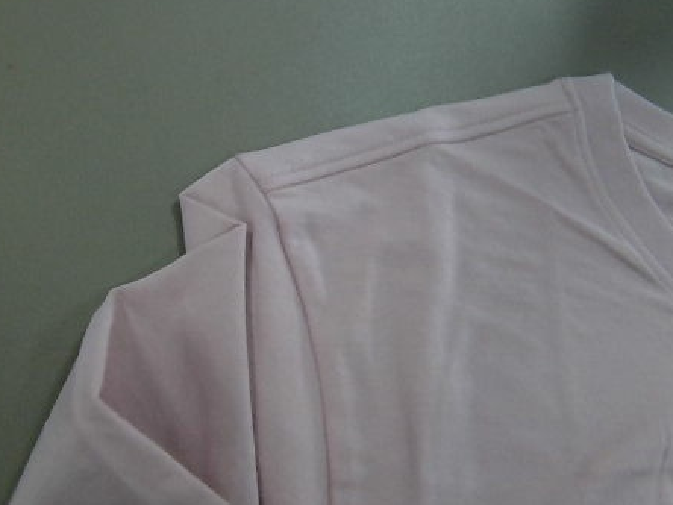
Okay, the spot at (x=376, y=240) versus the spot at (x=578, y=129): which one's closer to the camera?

the spot at (x=376, y=240)

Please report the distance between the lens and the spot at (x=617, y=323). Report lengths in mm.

approximately 243 millimetres

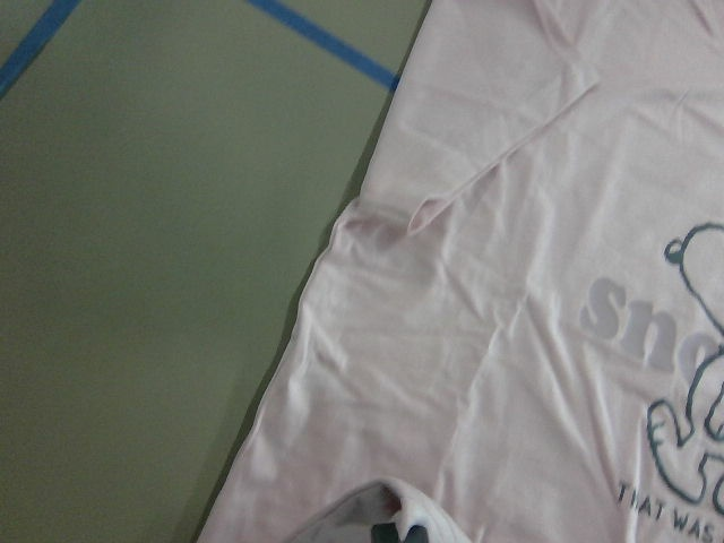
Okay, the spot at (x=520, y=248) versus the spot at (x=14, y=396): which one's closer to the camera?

the spot at (x=14, y=396)

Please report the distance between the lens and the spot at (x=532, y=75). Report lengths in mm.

approximately 319 millimetres

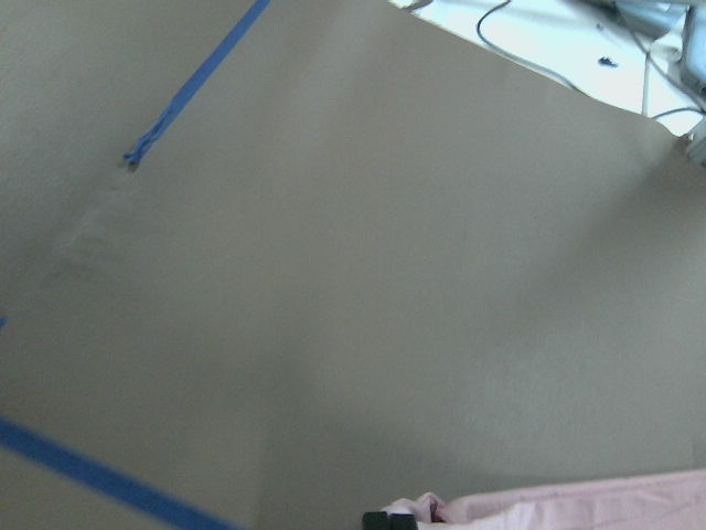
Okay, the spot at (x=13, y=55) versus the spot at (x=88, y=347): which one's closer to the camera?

the spot at (x=88, y=347)

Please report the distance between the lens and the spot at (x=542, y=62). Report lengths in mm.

approximately 636 millimetres

